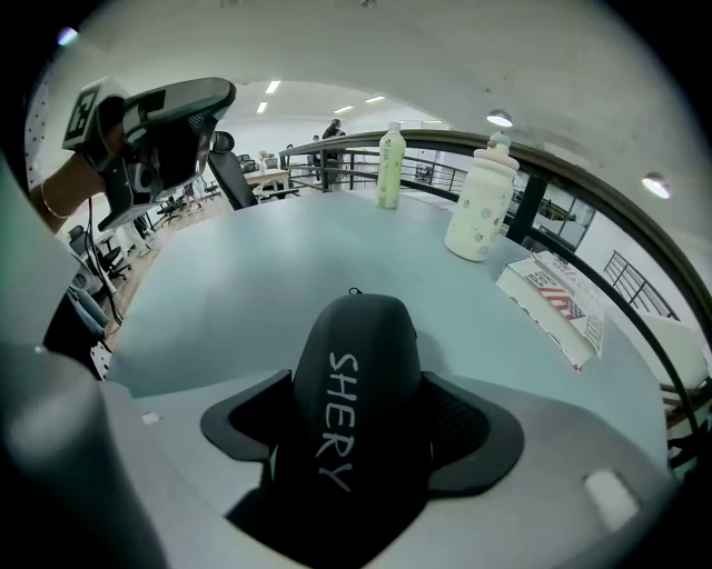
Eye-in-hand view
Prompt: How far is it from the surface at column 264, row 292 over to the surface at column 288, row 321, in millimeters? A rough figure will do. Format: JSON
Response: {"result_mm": 58}

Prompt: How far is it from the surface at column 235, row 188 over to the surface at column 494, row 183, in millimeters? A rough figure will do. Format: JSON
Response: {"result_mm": 1147}

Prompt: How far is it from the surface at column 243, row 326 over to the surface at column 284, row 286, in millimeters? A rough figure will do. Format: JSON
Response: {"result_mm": 66}

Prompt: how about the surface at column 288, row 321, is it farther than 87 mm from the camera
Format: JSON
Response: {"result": true}

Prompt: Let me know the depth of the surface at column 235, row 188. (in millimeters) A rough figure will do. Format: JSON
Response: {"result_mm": 764}

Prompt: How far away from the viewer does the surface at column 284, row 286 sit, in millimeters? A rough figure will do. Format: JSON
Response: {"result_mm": 193}

